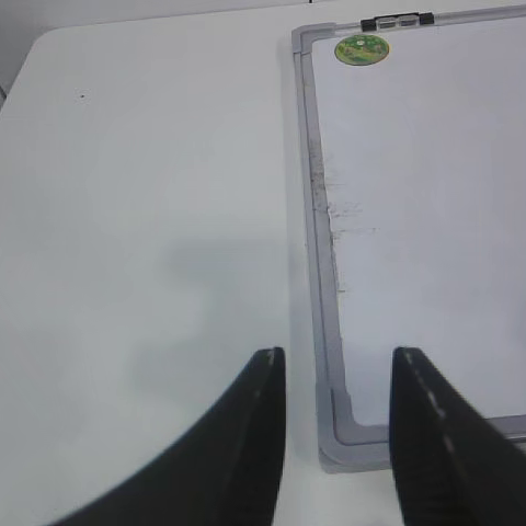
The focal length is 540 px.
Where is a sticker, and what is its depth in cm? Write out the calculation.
Position in the image: (361, 49)
Edge pixels: (335, 49), (389, 49)
Apparent size = 389 - 335 = 54 px
Actual size ≈ 5.1 cm
Distance = focal length · actual size / apparent size = 540 · 5.1 / 54 = 51.0 cm
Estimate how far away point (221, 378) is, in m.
0.326
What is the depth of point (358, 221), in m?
0.387
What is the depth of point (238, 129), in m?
0.461
